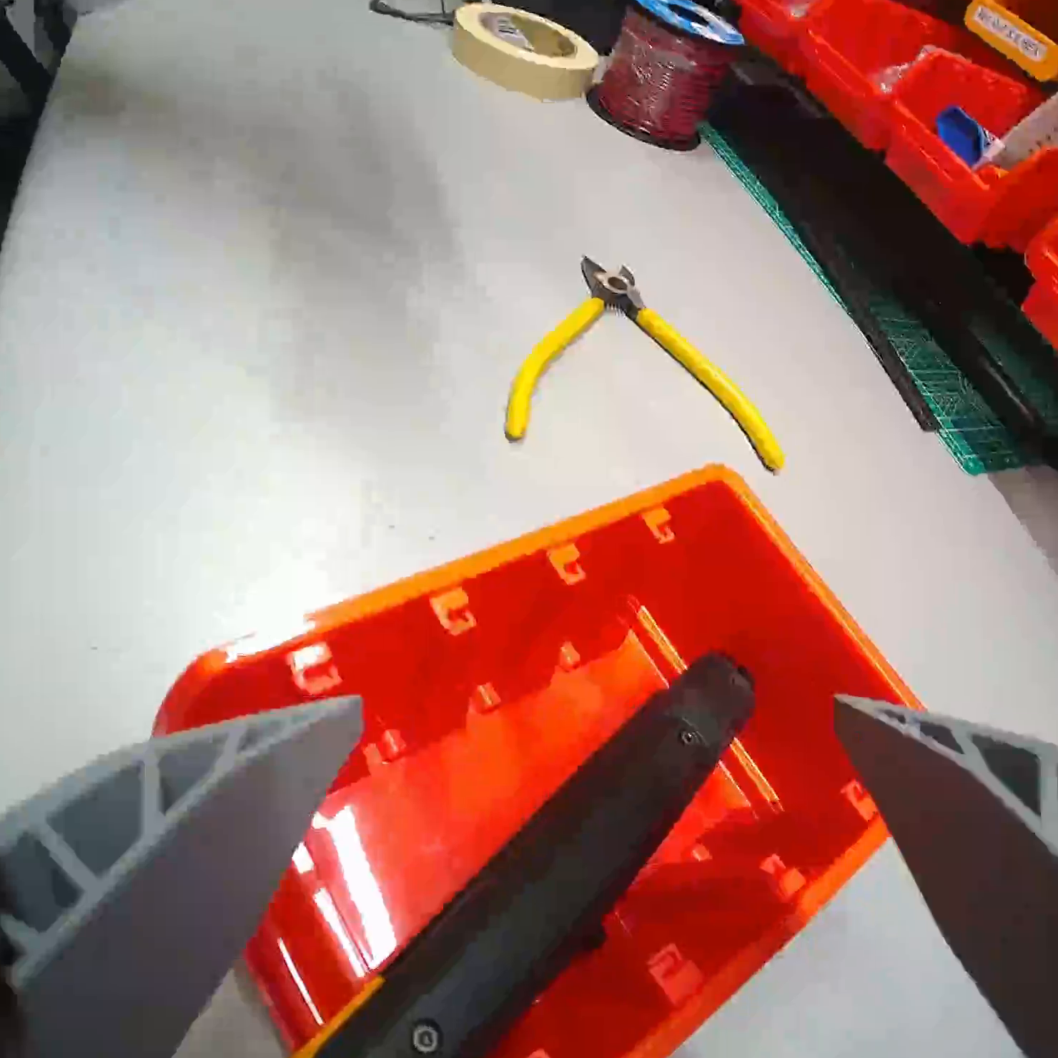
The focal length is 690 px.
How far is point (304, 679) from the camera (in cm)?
13.6
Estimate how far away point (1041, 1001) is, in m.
0.06
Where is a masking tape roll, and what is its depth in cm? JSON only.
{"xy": [513, 50], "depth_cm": 47.3}
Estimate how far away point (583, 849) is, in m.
0.14
